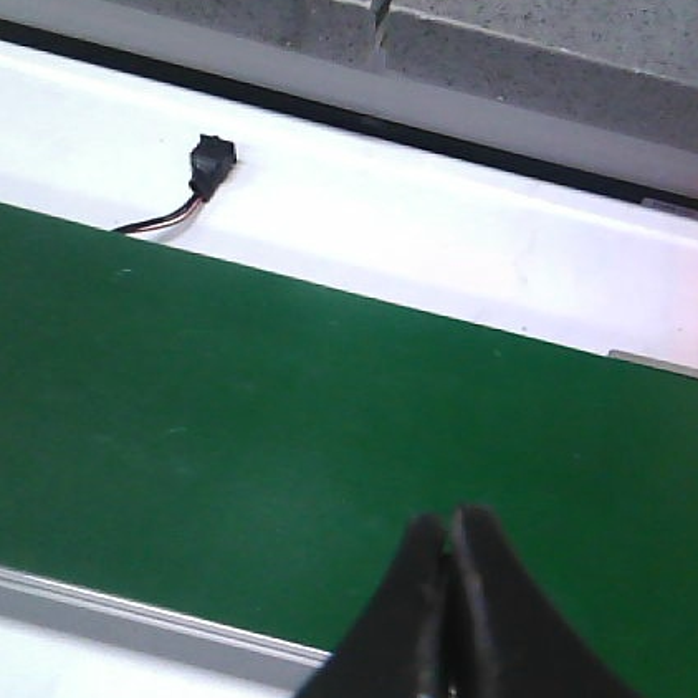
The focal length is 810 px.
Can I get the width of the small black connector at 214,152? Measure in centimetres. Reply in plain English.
About 2 cm, judging by the image.
